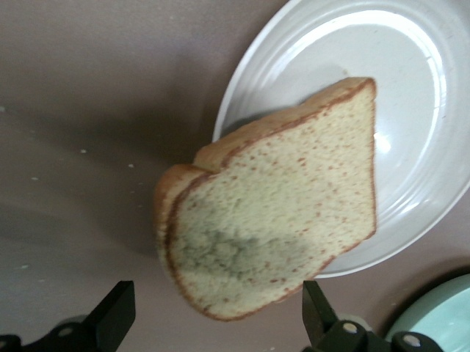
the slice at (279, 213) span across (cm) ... 12.7
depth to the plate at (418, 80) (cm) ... 17.8
